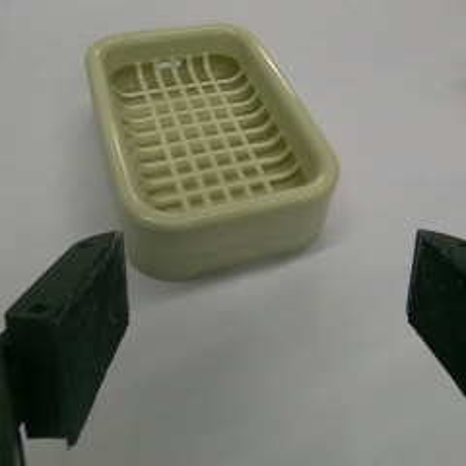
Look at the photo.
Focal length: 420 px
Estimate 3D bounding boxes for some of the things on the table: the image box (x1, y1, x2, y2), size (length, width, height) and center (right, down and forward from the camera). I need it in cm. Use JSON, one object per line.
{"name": "green plastic soap dish", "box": [85, 25, 338, 280], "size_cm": [12.2, 8.4, 3.2], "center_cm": [-1.4, -4.2, 18.8]}

